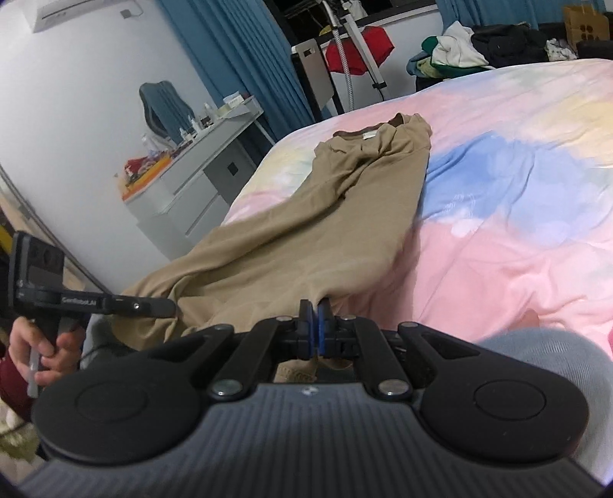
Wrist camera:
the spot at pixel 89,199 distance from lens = 121.0 cm
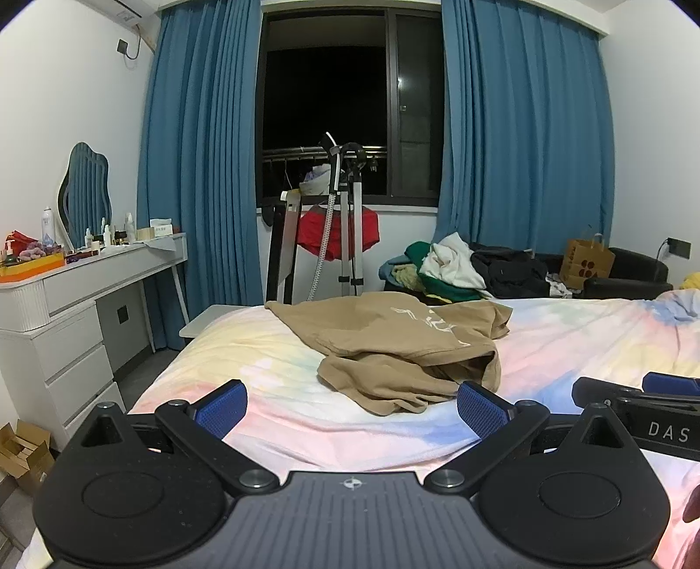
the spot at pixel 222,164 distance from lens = 175.1 cm
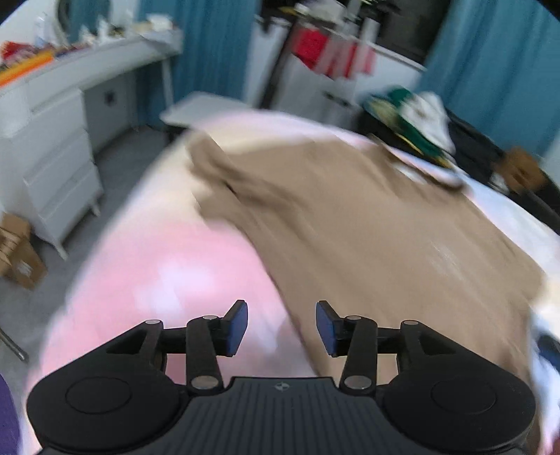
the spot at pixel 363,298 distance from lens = 25.8 cm
